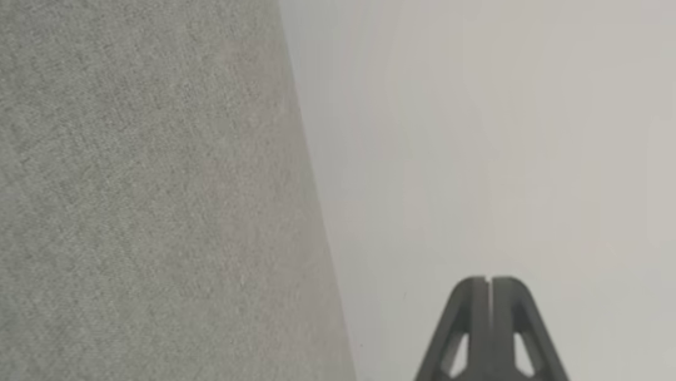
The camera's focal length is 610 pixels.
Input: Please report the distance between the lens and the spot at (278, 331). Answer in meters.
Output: 0.37 m
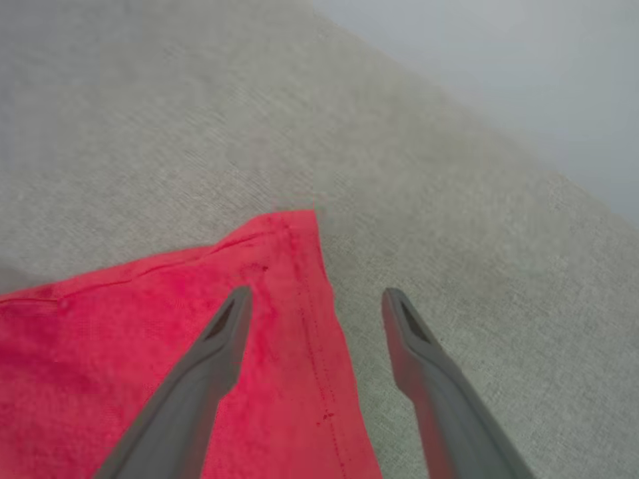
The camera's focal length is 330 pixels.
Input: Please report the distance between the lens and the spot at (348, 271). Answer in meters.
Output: 0.17 m
